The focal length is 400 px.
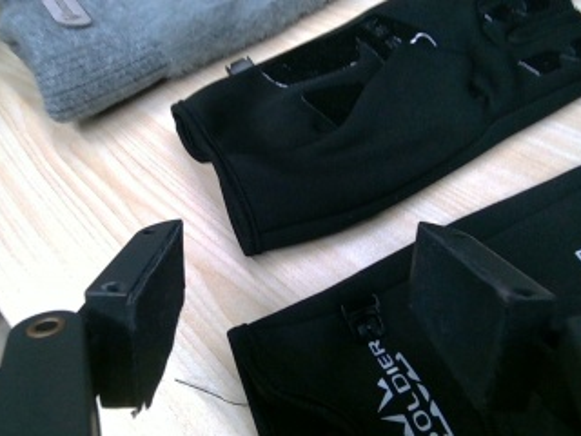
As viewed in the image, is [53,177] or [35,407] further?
[53,177]

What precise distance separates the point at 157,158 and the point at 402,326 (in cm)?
12.7

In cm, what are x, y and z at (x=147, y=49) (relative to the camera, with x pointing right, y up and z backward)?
(-6.9, 8.1, -18.5)

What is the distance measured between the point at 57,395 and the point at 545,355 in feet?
0.247

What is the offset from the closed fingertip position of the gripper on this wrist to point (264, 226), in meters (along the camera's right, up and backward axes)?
(-0.009, 0.004, -0.029)

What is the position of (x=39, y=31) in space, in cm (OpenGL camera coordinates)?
(-11.9, 8.8, -17.6)

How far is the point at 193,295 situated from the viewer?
0.146 m

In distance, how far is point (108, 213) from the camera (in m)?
0.168

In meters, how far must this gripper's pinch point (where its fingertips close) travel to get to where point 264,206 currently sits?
0.032

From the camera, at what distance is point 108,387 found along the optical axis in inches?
2.65

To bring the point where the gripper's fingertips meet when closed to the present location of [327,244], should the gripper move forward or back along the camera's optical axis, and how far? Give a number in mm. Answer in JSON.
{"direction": "forward", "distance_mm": 38}

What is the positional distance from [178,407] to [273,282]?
0.053m

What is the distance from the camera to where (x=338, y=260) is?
0.147 metres

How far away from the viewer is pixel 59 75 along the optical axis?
0.556 ft

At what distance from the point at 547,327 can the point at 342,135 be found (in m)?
0.105

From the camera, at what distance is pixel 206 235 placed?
0.158 metres

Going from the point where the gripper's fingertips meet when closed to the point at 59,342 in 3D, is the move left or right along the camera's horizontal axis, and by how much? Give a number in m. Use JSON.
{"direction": "left", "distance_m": 0.036}

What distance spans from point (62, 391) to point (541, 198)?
151 mm

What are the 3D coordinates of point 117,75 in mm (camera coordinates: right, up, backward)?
(-82, 67, -180)

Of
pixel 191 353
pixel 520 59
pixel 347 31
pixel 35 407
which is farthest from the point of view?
pixel 347 31

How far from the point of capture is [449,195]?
156 mm

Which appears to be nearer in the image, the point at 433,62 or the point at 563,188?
the point at 563,188

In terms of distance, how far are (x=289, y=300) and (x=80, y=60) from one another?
0.143m

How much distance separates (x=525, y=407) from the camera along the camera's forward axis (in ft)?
0.240

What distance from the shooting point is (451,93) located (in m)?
0.165

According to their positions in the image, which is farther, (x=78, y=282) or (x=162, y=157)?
(x=162, y=157)

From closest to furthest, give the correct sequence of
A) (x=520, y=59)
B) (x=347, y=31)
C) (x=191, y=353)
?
(x=191, y=353) → (x=520, y=59) → (x=347, y=31)
